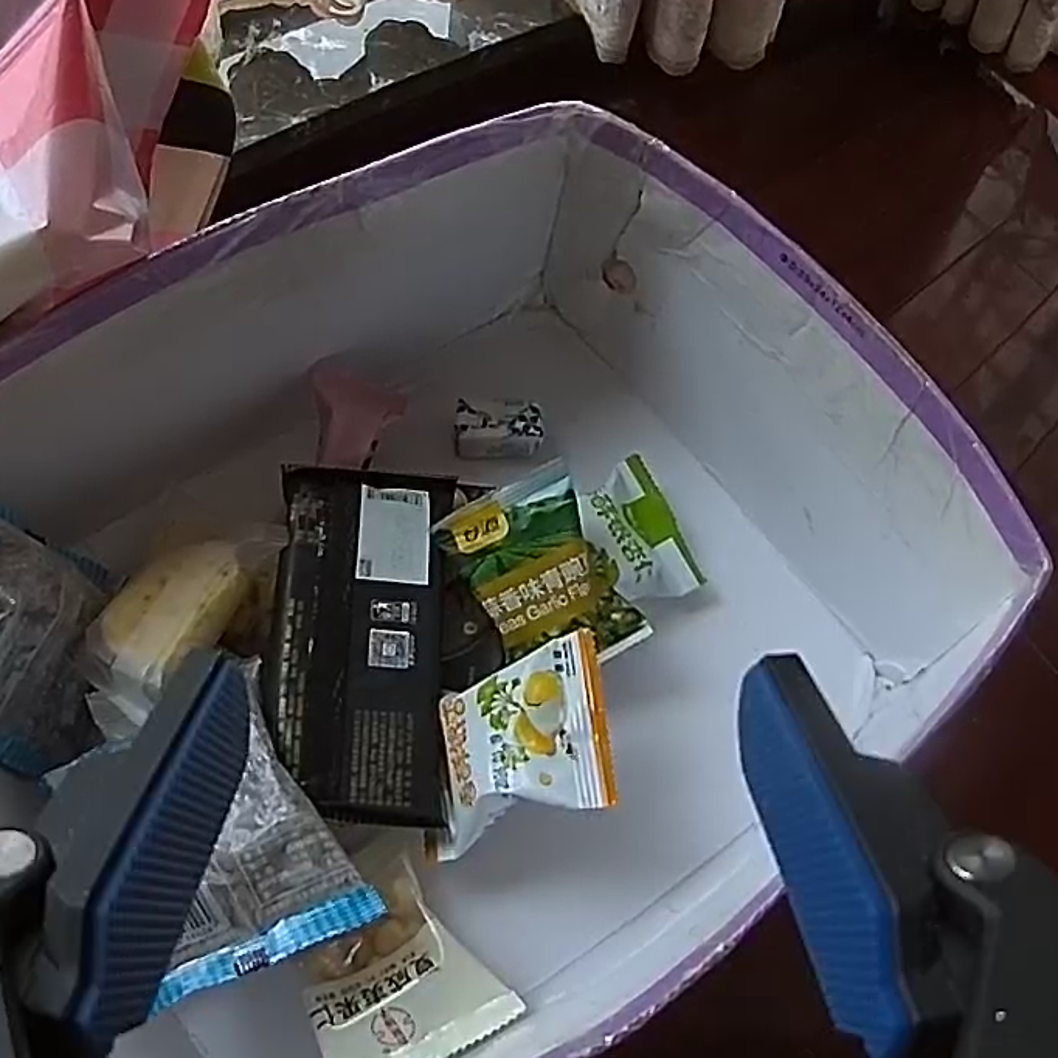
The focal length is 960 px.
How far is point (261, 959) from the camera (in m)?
0.23
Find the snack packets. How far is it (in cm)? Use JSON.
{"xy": [366, 638], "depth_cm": 31.4}
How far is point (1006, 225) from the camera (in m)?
1.32
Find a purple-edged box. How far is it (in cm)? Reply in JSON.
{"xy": [871, 374], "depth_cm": 30.4}
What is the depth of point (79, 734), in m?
0.30
